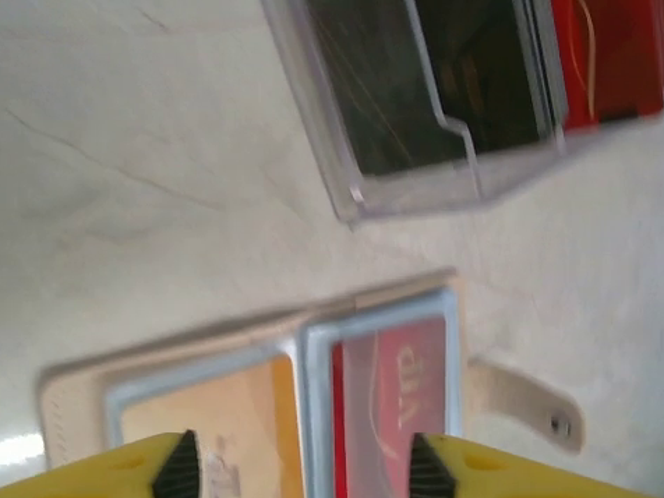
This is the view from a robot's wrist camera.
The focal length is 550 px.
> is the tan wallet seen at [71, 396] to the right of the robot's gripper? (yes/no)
no
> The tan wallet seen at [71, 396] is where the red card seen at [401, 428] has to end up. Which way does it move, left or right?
left
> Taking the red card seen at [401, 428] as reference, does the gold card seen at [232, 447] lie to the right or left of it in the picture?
left
